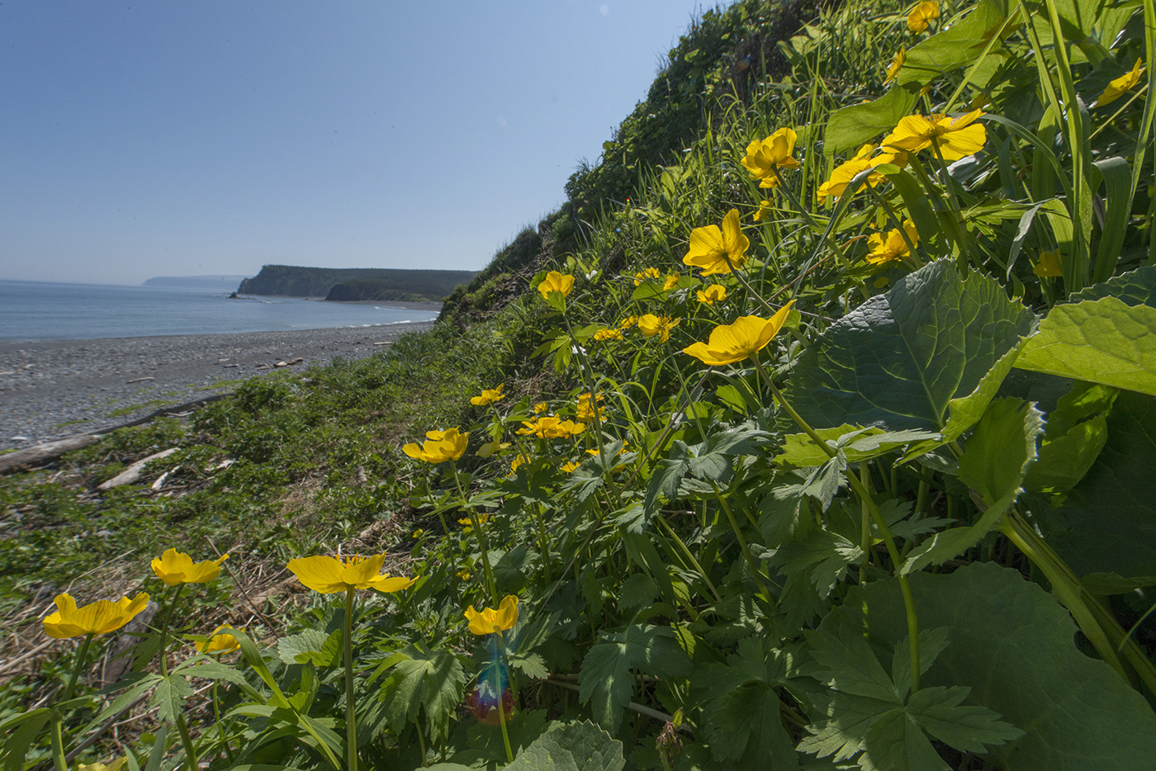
the green leaf @ (911, 355) observed depth ... 276 mm
the green stalk @ (878, 522) distance to camera ... 241 mm
point (1071, 452) depth value ... 231 mm
point (1035, 642) or point (875, 609) in front ... Point (1035, 642)
3D distance between the green leaf @ (911, 355) and the green stalk @ (878, 522) ... 86 mm
point (964, 298) camera depth ... 261 mm
3D distance between point (964, 298) and point (1035, 642) ... 146 mm
